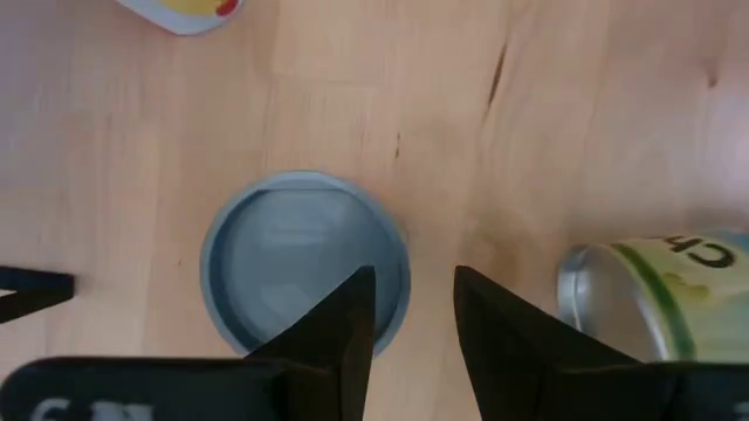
Need to align with the tipped can at 655,297: what's my horizontal and vertical correction (mm)? Use a full sentence.
Answer: For the TCP to aim directly at the tipped can at 655,297, the required in-plane correction is 71 mm to the right and 5 mm down.
how far is the upright can at 303,268 off the gripper centerline, left or right (mm)? Use a full sentence.
Answer: The left-right offset of the upright can at 303,268 with respect to the end effector is 43 mm to the left.
What's the along-axis gap between the gripper tips and the upright can at 303,268 (mm)? Use a full sentence.
Answer: Along where the gripper points, the separation between its tips and the upright can at 303,268 is 50 mm.
